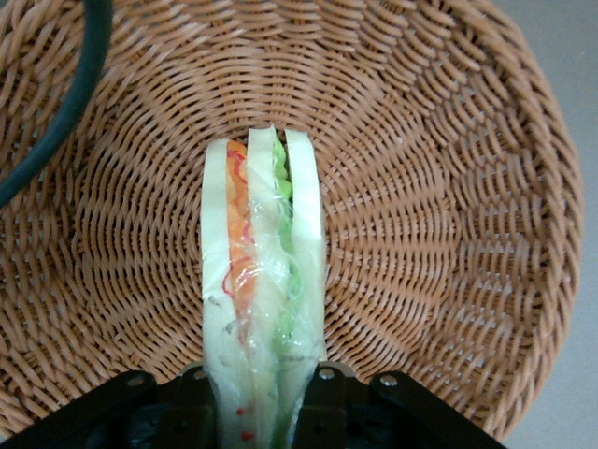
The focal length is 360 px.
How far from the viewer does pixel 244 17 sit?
7.10 inches

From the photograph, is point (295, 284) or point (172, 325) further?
point (172, 325)

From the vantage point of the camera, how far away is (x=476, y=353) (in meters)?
0.188

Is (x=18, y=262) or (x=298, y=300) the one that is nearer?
(x=298, y=300)

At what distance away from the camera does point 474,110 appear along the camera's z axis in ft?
0.574

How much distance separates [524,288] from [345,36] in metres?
0.154

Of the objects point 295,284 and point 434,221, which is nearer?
point 295,284

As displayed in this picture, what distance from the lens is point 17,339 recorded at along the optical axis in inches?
7.01

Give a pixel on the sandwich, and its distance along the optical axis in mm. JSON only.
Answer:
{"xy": [263, 299], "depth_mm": 131}

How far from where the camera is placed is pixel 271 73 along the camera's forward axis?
0.192 meters

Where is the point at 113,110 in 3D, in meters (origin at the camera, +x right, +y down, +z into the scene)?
(-0.101, -0.063, 0.193)

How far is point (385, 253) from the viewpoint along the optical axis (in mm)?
205

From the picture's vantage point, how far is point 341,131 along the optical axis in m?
0.198

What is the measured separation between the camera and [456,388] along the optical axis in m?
0.190

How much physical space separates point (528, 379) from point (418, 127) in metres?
0.137

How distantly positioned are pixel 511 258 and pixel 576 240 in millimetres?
28

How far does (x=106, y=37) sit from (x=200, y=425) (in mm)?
167

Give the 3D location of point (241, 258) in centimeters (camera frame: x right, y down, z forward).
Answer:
(-2.3, 1.1, 13.8)
